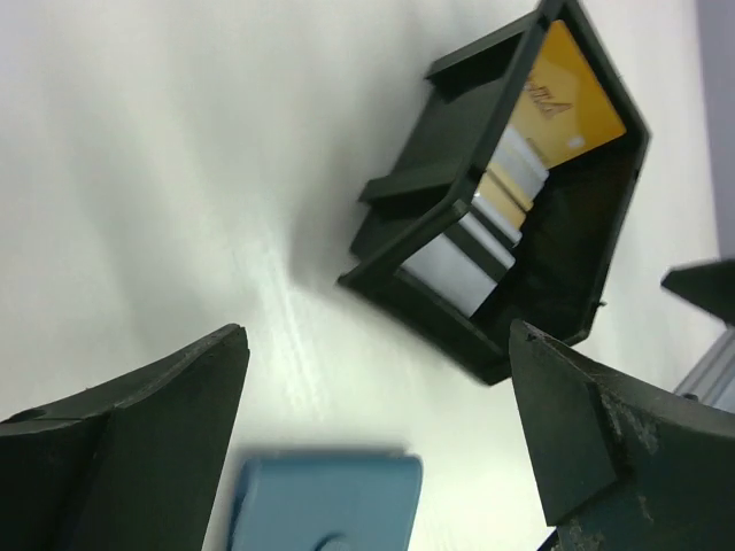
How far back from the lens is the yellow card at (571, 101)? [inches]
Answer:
10.2 in.
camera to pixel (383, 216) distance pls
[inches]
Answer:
9.0 in.
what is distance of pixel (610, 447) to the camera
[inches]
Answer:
3.3 in.
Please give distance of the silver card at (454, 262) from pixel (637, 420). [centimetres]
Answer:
18.2 cm.
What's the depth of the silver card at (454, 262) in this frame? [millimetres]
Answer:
254 mm.
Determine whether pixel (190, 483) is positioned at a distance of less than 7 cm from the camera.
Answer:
No.
